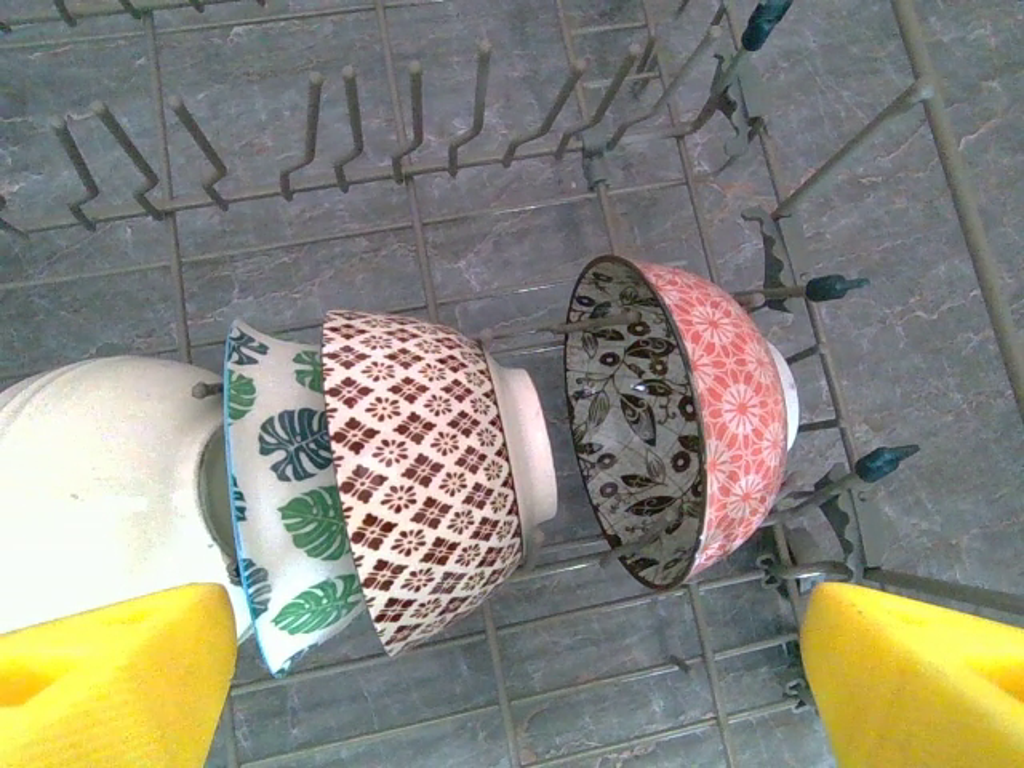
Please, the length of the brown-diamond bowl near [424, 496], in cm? I make the brown-diamond bowl near [424, 496] about 9.4 cm.
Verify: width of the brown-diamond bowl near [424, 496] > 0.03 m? yep
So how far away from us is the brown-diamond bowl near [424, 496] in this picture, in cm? The brown-diamond bowl near [424, 496] sits about 16.6 cm away.
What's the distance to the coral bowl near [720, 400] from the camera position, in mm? Estimated at 172 mm.
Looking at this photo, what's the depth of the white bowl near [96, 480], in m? Its depth is about 0.172 m.
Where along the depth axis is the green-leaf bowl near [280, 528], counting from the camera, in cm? Maybe 17.0 cm.
